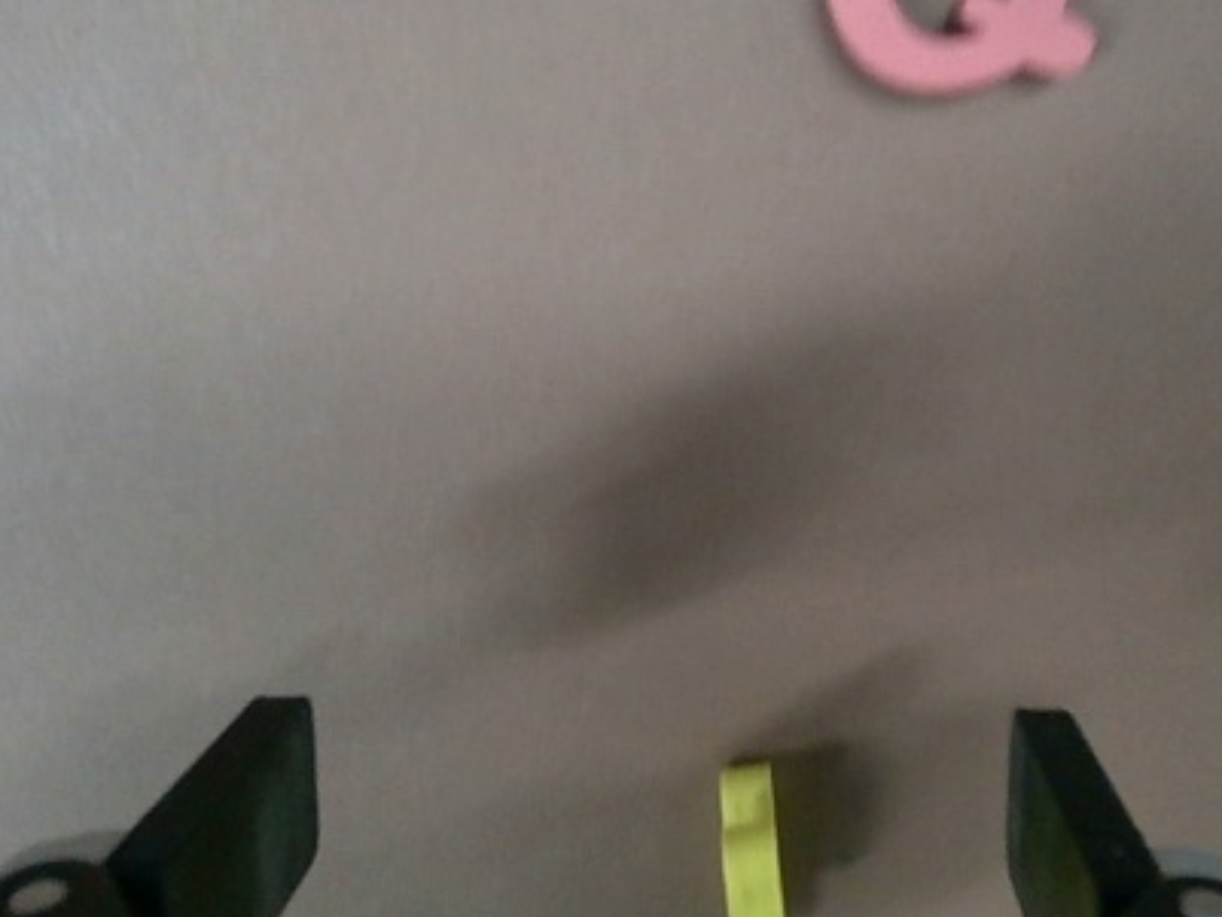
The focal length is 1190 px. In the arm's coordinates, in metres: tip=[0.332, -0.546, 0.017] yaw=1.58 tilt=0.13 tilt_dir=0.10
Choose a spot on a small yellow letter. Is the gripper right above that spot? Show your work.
Small yellow letter: pixel (754, 857)
Where the gripper would land: (671, 670)
Error right in the image ≈ 0.012 m
Error up in the image ≈ -0.022 m
Image right, in the arm's axes = (cos(yaw), sin(yaw)) = (cos(1.58), sin(1.58)) = (-0.009, 1.000)
Image up, in the arm's axes = (-sin(yaw), cos(yaw)) = (-1.000, -0.009)
Move = error right × image right + error up × image up = 0.012 × (-0.009, 1.000) + (-0.022) × (-1.000, -0.009) = (0.022, 0.012) m
New position = tip + move = (0.332, -0.546) + (0.022, 0.012) = (0.354, -0.534) m
Distance to move = √(0.022² + 0.012²) = 0.025 m
Lined up (within 0.02 m)? 0.025 ≥ 0.02, so no
